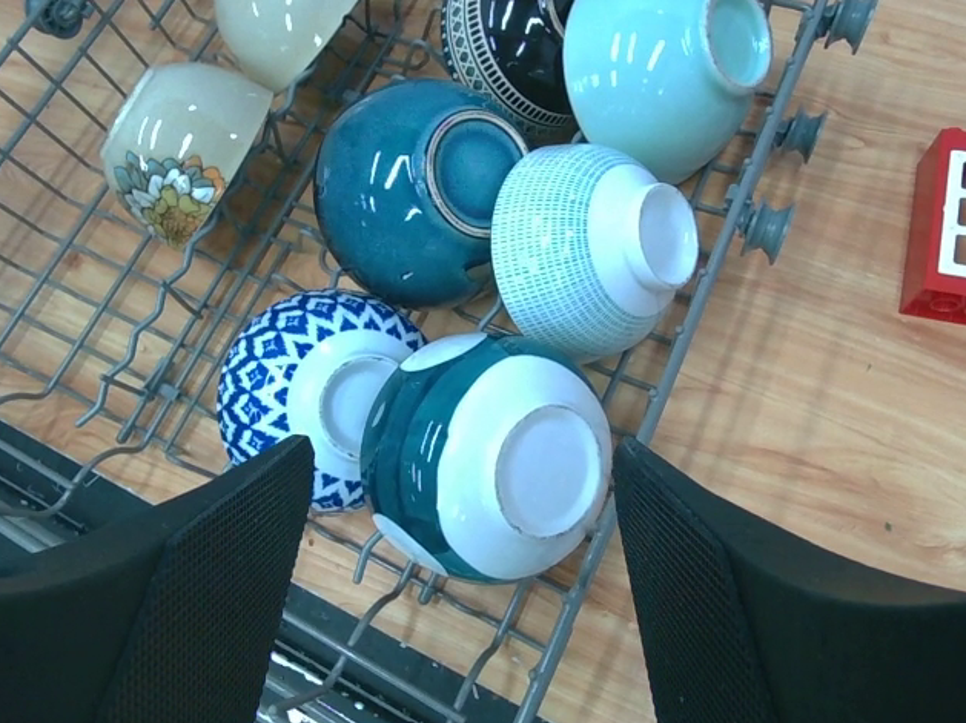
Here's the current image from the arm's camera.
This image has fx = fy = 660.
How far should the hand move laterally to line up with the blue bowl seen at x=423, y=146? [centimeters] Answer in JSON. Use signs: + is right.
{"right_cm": -2.3}
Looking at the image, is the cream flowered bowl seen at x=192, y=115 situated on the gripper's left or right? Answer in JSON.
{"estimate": "left"}
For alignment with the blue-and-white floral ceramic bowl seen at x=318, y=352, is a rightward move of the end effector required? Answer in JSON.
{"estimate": false}
